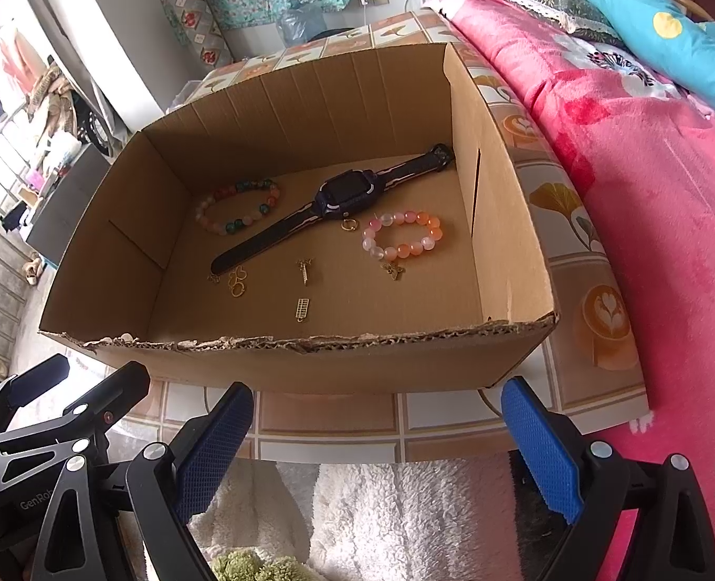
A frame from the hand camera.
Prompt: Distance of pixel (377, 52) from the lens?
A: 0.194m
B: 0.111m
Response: A

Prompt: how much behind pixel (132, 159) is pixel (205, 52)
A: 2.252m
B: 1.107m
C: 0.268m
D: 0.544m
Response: B

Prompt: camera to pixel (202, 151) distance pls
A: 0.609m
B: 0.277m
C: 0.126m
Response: B

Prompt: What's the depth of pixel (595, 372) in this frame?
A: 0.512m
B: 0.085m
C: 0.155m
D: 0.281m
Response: C

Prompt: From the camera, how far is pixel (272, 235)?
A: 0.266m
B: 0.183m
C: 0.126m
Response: A

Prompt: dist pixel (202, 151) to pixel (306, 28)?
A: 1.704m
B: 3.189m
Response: A

